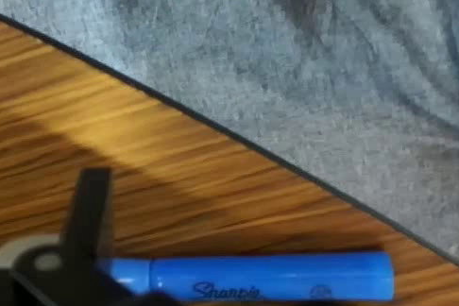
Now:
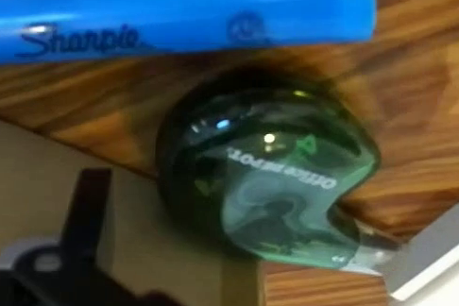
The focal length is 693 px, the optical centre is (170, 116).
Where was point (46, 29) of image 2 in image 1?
[207, 286]
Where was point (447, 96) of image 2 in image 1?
out of view
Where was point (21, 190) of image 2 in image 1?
out of view
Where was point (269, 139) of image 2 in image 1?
out of view
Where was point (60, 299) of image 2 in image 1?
on the gripper
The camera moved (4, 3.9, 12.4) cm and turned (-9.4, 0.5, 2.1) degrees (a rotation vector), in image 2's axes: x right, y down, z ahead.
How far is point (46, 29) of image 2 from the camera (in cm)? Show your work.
In image 1: (207, 286)
Lens distortion: small
Corrected for the turn = (207, 286) rotated by (9.4, -0.5, -2.1) degrees = (204, 168)
Shift in x = 204 - 46 = 158 px
Pixels from centre = 204 - 170 = 34 px
Depth = (focal length × move right - pixels from centre × move ahead) / shift = (693 × 4 - 34 × 12.4) / 158 = (2772 - 421.6) / 158 = 2350.4 / 158 = 14.9 cm
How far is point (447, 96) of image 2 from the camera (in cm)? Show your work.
In image 1: out of view, so can't triangulate
Estimated depth ≈ 17.3 cm
